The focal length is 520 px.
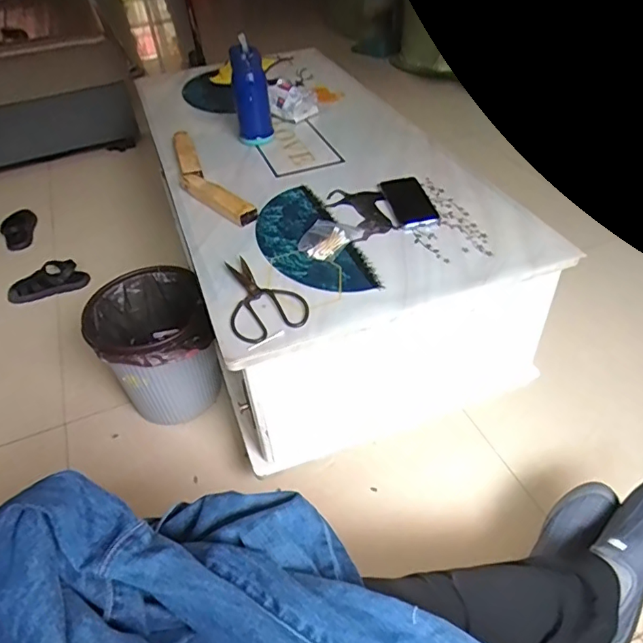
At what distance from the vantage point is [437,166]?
1114 millimetres

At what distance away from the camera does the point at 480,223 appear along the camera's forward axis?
93.6 centimetres

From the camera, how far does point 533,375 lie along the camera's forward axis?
106.6 centimetres

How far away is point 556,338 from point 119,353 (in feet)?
3.108

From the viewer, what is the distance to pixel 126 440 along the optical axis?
3.672ft

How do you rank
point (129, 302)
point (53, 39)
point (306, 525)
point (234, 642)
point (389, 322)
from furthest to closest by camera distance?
point (53, 39) → point (129, 302) → point (389, 322) → point (306, 525) → point (234, 642)

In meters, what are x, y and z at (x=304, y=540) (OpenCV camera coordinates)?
(-0.015, 0.192, 0.454)

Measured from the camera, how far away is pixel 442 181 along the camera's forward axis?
1.059 meters

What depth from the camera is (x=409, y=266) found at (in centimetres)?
84.9

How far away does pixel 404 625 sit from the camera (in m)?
0.395

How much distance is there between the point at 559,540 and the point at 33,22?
2.374 meters

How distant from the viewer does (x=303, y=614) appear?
0.377 m

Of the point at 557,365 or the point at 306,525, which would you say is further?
the point at 557,365

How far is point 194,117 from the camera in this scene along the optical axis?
131.0 cm

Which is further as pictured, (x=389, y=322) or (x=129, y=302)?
(x=129, y=302)

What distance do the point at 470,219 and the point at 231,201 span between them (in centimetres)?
45.2

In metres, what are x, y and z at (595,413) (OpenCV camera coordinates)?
(0.574, 0.193, 1.085)

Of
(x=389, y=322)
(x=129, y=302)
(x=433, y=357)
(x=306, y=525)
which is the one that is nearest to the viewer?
(x=306, y=525)

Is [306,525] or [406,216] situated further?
[406,216]

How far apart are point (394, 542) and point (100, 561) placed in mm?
701

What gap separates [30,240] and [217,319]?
123.2cm

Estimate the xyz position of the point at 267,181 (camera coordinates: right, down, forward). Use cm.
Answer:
(-11.5, -29.8, 109.8)

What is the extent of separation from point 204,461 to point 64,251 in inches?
38.42
